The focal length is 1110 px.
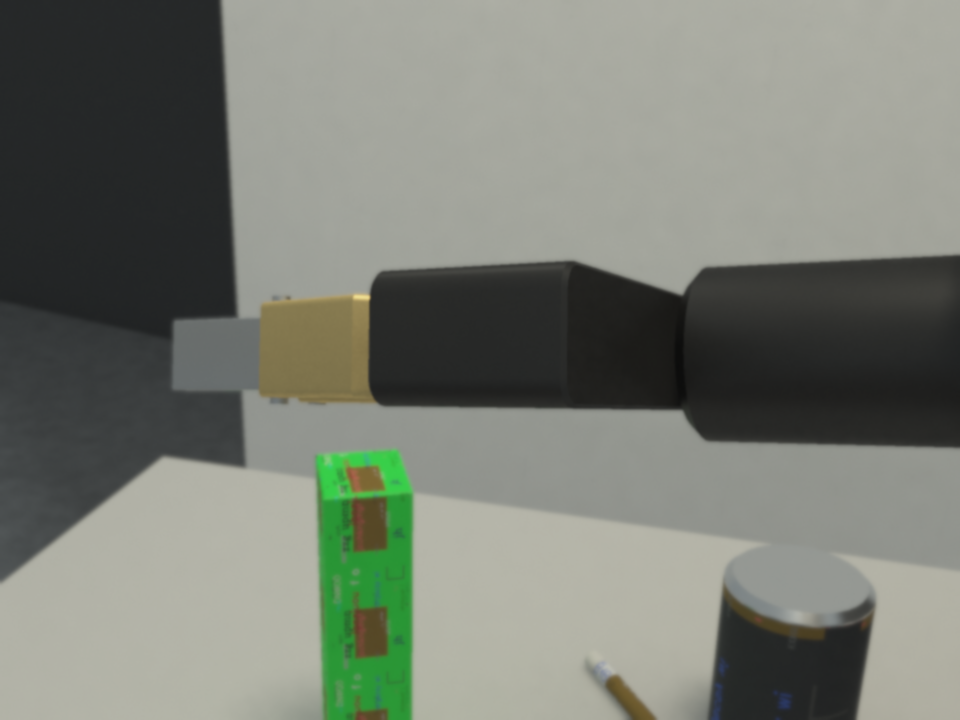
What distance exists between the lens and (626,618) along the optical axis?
716 mm

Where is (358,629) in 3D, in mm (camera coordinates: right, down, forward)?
(-56, 123, 510)

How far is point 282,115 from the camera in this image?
983mm

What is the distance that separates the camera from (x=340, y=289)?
1.02 m

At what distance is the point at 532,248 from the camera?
0.96 m

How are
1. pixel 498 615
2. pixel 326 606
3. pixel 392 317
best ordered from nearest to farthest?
pixel 392 317 → pixel 326 606 → pixel 498 615

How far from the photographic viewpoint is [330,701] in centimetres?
52.0

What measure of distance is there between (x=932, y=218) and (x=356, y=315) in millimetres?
745

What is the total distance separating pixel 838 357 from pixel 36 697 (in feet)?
1.80

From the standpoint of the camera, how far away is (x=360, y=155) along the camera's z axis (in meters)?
0.98

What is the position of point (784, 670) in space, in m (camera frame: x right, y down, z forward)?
(0.146, 0.149, 0.535)

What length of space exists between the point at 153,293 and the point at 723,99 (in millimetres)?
3429

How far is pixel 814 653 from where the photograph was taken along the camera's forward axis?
52.9 centimetres

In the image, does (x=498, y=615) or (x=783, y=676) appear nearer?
(x=783, y=676)

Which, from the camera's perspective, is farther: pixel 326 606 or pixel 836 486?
pixel 836 486

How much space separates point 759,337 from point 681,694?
1.509 ft

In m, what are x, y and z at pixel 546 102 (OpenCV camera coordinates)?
(0.055, -0.213, 0.920)

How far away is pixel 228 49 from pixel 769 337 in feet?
2.76

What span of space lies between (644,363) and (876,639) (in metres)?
0.55

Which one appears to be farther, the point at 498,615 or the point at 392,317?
the point at 498,615

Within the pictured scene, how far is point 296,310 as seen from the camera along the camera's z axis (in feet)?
0.83

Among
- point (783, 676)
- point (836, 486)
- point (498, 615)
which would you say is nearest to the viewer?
point (783, 676)

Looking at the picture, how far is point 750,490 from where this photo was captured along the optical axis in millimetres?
984
